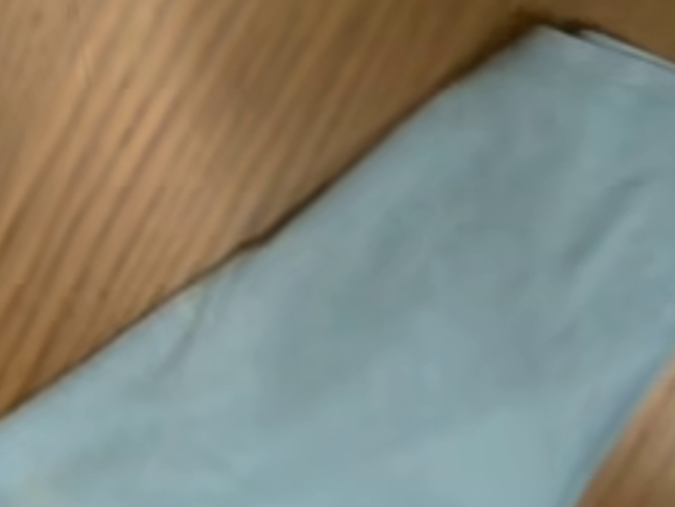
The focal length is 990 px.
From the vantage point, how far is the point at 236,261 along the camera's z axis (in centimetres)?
32.2

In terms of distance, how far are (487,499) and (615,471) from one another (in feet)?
0.148

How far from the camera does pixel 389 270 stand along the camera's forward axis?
32.5 centimetres

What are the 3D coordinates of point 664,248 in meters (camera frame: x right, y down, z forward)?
(0.104, -0.002, 0.329)

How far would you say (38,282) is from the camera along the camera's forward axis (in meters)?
0.323

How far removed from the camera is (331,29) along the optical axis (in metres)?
0.303

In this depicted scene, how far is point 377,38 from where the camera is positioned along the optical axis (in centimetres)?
30.5

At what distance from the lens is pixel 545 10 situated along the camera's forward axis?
305mm

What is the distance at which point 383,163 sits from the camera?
1.023ft

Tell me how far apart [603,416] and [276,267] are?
0.403ft

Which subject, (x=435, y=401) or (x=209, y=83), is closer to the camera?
(x=209, y=83)

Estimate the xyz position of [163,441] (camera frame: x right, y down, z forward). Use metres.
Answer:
(-0.061, 0.065, 0.340)

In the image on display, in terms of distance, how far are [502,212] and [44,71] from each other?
15.1 centimetres

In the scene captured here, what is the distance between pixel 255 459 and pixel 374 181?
4.20 inches

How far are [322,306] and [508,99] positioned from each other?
3.49 inches

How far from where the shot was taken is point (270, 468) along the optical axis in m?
0.346

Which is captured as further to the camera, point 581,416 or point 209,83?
point 581,416

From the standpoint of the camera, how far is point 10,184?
0.313m

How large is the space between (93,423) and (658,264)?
19.6 centimetres

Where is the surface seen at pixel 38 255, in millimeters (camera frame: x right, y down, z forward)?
(-99, 1, 320)
